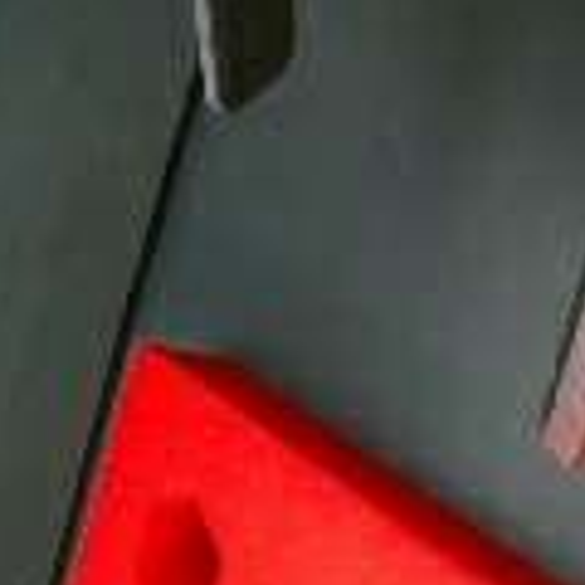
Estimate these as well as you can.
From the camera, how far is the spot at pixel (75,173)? 31.4 cm.
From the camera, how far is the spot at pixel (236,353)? 30.3 cm.
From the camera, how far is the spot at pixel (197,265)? 31.7 cm.
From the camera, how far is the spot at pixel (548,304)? 24.1 cm.
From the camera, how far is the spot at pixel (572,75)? 24.6 cm.
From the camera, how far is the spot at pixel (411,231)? 26.9 cm.
